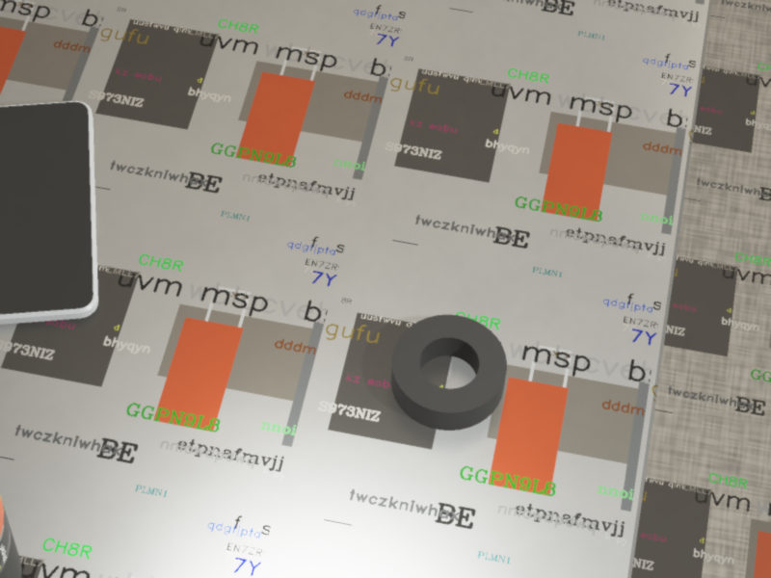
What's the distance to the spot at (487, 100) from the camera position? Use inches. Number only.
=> 44.3
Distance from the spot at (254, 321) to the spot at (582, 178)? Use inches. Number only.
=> 8.4
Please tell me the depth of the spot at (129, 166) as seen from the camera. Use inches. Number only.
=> 42.9
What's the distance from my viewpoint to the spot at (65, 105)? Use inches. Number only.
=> 43.5
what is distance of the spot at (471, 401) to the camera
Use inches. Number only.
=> 38.8
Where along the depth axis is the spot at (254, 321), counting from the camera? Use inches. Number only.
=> 40.7
